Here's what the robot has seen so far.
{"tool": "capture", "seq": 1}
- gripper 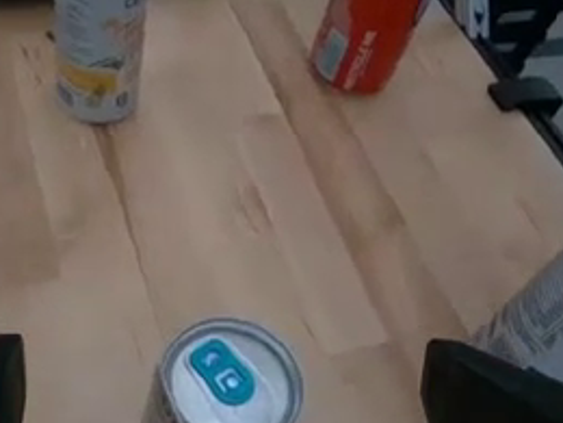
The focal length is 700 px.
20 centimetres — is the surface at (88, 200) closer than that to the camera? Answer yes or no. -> no
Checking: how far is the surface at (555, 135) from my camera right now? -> Depth: 58.6 centimetres.
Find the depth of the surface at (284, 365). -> I'd estimate 25.1 centimetres.
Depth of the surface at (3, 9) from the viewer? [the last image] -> Close to 52.8 centimetres.
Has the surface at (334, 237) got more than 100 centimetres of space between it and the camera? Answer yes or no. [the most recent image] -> no
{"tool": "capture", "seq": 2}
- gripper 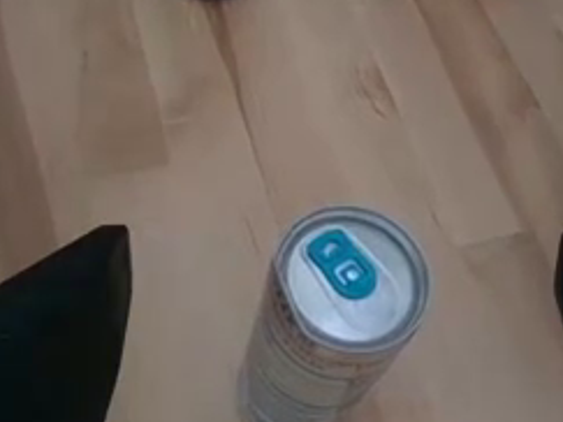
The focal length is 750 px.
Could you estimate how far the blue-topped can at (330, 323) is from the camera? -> About 23.9 centimetres from the camera.
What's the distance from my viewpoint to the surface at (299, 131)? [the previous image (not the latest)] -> Approximately 52.1 centimetres.
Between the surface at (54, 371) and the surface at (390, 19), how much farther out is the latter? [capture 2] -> Just about 40.7 centimetres.
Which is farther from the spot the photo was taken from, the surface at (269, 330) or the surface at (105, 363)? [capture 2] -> The surface at (269, 330) is further.
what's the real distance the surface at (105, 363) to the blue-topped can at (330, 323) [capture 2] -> Roughly 14.9 centimetres.
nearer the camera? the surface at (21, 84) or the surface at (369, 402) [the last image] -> I'd say the surface at (369, 402).
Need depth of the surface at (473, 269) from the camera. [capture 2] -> It's about 40.4 centimetres away.
